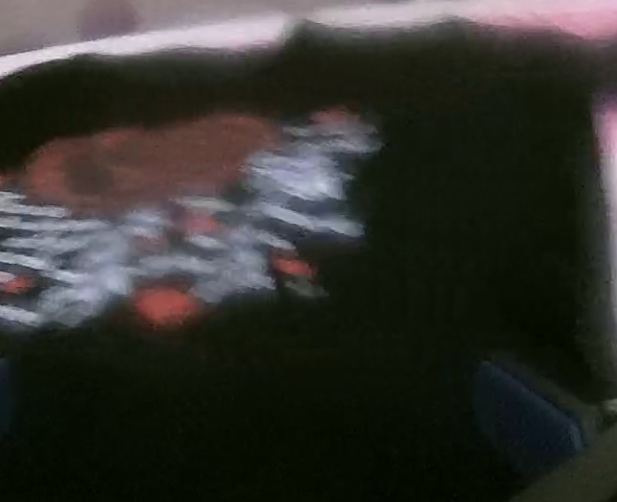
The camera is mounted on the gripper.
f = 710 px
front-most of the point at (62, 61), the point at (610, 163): The point at (610, 163).
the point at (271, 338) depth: 25.8 cm.
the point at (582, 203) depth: 30.2 cm.
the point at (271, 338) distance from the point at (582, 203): 15.1 cm.
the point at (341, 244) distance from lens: 30.6 cm.
